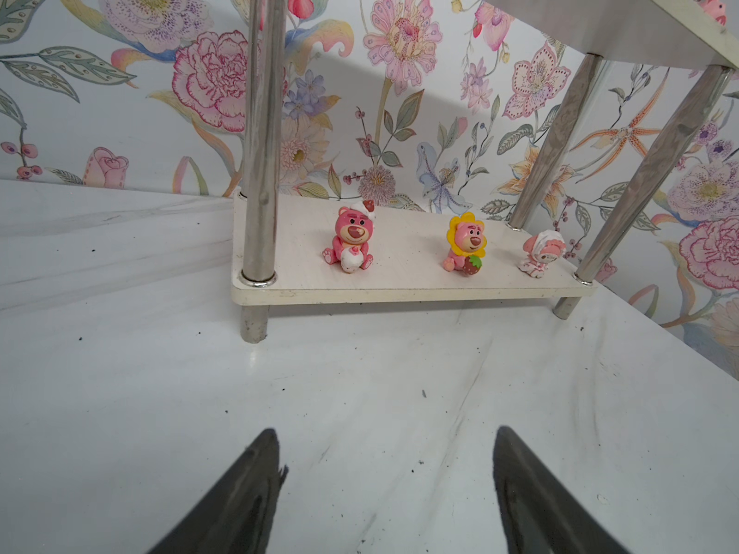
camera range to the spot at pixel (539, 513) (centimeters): 6.7
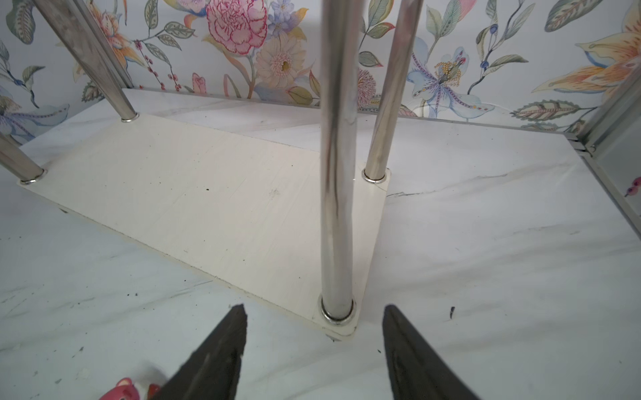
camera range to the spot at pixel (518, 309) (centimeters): 23.8
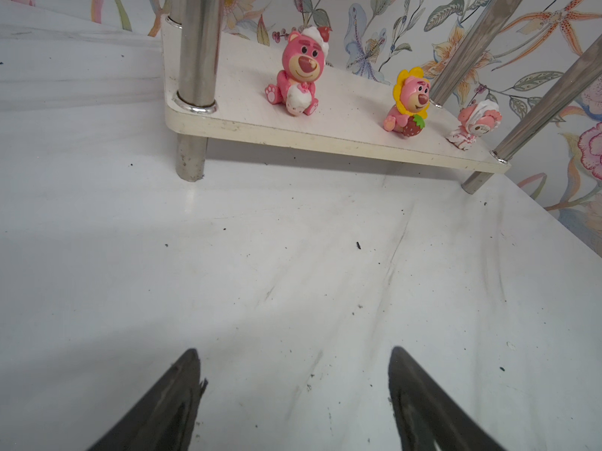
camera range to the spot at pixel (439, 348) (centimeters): 21.4
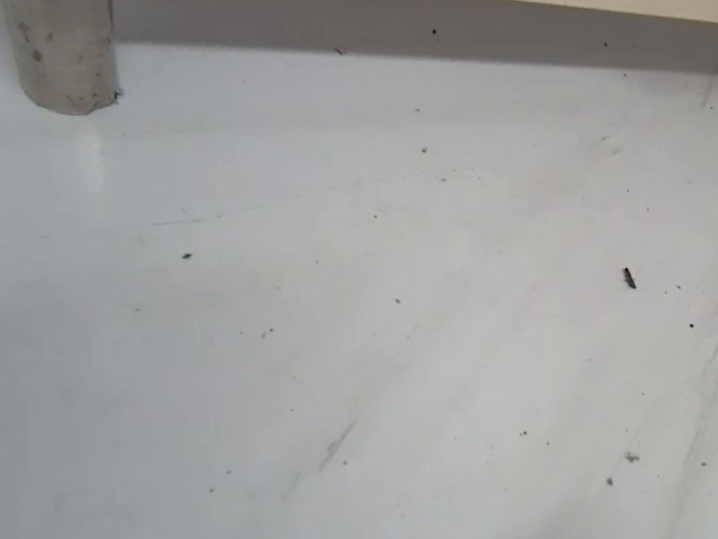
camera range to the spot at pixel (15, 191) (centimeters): 20.2
